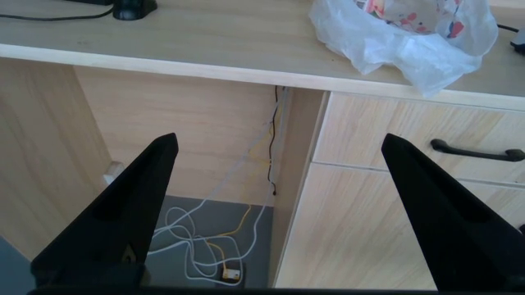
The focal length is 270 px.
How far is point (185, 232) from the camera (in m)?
1.20
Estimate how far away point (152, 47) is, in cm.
38.0
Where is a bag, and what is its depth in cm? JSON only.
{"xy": [431, 37], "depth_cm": 32.6}
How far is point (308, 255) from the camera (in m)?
0.67
